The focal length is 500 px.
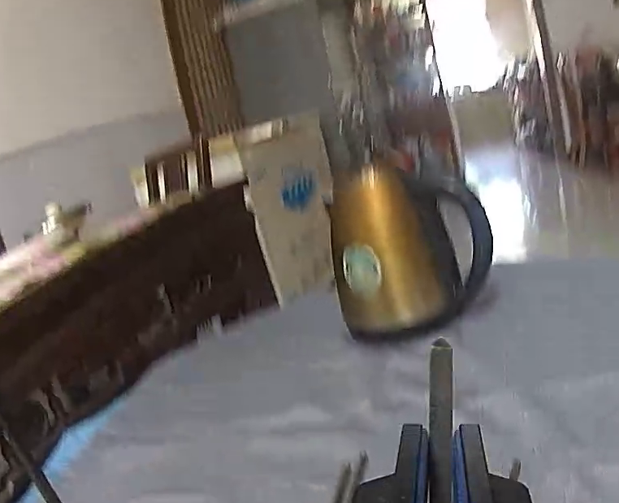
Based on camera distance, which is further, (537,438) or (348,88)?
(348,88)

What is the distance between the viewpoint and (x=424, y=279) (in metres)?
0.57

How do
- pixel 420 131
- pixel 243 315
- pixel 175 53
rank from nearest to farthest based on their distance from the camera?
pixel 243 315 < pixel 175 53 < pixel 420 131

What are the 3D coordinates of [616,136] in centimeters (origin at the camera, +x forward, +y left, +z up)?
(355.5, -250.6, 104.4)

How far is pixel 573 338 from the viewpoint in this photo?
0.47 metres

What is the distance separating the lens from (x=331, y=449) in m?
0.43

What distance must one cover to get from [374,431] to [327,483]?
7.4 centimetres

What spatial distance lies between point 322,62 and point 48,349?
8.752ft

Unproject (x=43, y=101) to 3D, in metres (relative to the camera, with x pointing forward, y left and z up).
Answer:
(1.746, 1.097, 0.610)

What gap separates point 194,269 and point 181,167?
2.569ft

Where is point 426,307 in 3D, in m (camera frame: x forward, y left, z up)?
(0.570, -0.137, -0.065)

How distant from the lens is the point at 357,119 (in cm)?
338.7

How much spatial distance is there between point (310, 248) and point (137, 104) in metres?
1.13

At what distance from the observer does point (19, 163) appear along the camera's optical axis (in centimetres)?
162.1

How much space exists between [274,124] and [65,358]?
178.2 centimetres

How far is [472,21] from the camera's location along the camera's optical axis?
4187 mm

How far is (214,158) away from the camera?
5.873 ft

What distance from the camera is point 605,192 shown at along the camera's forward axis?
2943 millimetres

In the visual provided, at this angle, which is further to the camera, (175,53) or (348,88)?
(348,88)

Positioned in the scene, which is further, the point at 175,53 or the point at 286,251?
the point at 175,53

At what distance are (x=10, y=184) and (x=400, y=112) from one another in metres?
3.66

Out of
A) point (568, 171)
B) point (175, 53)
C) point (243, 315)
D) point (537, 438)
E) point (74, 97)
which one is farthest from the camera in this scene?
point (568, 171)

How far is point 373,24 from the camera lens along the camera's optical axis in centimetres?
441.8
